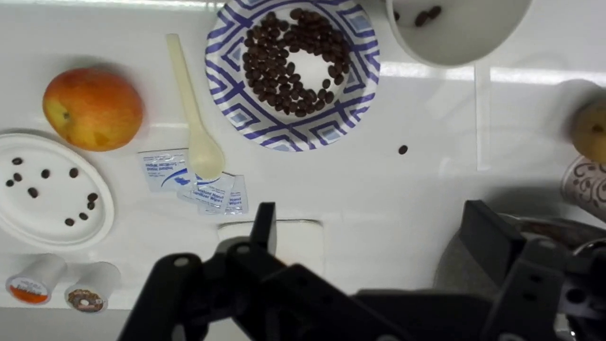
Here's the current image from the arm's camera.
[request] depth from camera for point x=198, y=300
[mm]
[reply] It's roughly 108 millimeters from the lens.
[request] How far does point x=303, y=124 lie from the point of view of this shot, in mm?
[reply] The camera is 346 millimeters from point x=303, y=124.
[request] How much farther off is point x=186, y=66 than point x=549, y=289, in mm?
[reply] Roughly 245 millimeters farther from the camera.
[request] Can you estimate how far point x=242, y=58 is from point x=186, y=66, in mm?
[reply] approx 56 millimeters
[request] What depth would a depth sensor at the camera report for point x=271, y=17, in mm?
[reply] Roughly 309 millimeters.
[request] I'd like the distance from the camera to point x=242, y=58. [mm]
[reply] Roughly 325 millimeters from the viewpoint.
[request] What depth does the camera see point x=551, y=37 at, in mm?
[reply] The depth is 320 millimeters.
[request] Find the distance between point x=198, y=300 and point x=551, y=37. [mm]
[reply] Approximately 374 millimeters.
